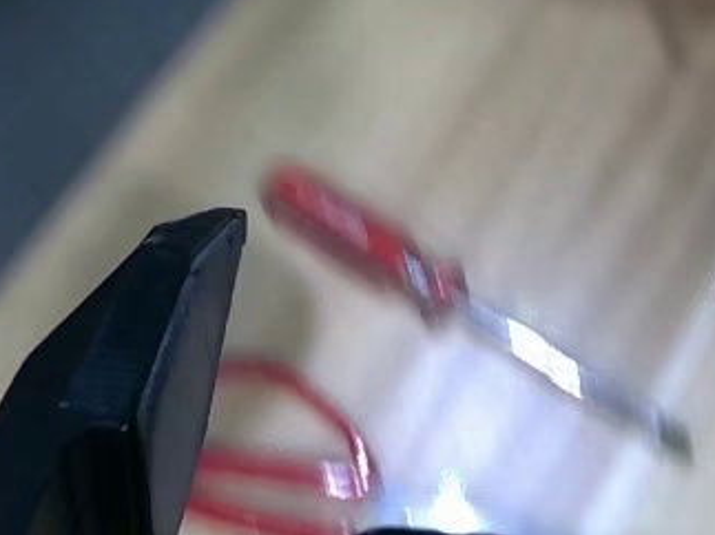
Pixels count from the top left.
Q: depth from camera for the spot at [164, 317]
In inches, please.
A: Close to 3.7 in.
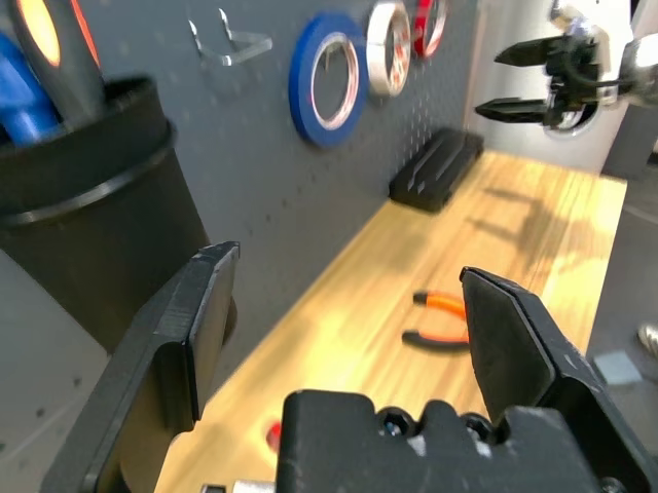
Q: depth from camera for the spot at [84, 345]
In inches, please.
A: Close to 10.1 in.
